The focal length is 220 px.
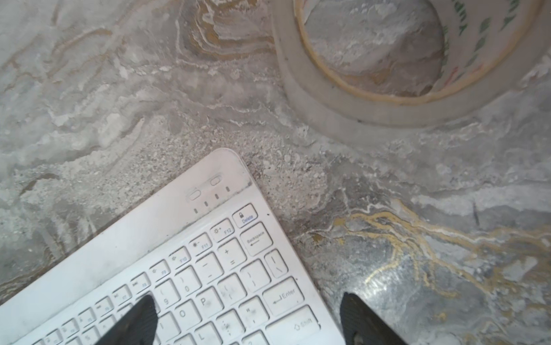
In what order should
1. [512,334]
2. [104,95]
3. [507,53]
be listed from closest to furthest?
[507,53]
[512,334]
[104,95]

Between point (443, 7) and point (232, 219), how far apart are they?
156mm

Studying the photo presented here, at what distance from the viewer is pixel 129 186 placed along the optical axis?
14.7 centimetres

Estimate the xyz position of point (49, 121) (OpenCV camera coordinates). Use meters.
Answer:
(-0.173, -0.037, 0.154)

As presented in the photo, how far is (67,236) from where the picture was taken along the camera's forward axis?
150mm

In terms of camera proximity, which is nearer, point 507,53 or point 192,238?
point 507,53

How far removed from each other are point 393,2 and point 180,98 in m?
0.137

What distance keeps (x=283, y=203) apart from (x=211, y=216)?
0.047 metres

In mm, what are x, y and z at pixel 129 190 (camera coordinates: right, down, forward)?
(-104, 12, 147)

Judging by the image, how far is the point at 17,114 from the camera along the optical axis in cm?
15.7

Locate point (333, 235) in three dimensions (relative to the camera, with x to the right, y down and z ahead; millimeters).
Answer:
(34, 35, 136)

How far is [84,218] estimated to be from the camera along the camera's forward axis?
14.9 centimetres

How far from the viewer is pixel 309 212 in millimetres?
137

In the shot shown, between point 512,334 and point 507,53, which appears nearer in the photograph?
point 507,53

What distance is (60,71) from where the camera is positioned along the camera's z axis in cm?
15.5

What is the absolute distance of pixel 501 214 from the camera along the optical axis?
0.130 metres

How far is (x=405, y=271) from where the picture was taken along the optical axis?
5.22 inches

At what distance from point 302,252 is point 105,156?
150mm

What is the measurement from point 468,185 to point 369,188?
0.050 metres

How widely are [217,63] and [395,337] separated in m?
0.155

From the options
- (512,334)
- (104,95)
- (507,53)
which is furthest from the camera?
(104,95)

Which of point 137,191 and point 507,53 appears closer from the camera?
point 507,53

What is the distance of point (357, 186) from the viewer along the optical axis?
136 millimetres
